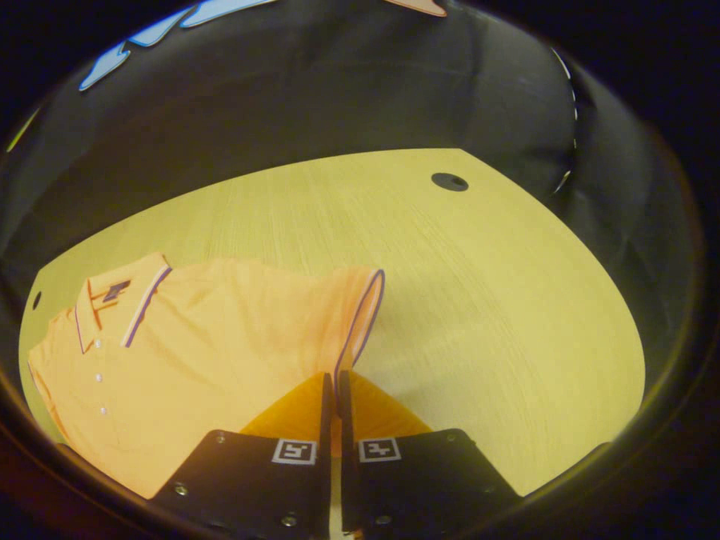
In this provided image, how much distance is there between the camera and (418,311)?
0.169m

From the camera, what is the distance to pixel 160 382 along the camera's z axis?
0.112 metres

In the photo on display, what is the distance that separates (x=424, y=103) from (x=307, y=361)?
463mm

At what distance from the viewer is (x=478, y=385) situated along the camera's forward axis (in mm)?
127

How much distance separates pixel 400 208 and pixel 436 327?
158 mm

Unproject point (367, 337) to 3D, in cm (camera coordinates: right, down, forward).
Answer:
(0.5, 5.2, 15.6)

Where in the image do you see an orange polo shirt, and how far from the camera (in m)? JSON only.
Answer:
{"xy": [205, 338], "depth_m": 0.150}

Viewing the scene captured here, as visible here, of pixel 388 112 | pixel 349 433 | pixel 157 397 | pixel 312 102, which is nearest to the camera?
pixel 349 433

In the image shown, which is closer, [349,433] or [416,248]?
[349,433]

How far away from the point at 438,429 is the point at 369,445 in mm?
76

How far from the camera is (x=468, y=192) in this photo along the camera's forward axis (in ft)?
0.937

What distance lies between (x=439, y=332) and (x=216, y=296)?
181 millimetres

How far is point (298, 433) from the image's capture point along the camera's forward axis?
7.2cm

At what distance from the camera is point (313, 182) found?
30.5 cm

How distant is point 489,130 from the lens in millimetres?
354

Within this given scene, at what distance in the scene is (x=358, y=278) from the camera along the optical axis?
0.623ft

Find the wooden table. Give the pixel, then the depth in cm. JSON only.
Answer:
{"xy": [490, 286], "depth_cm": 18.3}

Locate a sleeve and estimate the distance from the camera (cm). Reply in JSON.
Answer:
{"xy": [363, 314], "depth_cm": 16.9}

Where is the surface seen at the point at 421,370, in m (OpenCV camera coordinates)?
(0.041, 0.072, 0.138)

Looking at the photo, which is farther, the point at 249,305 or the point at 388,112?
the point at 388,112
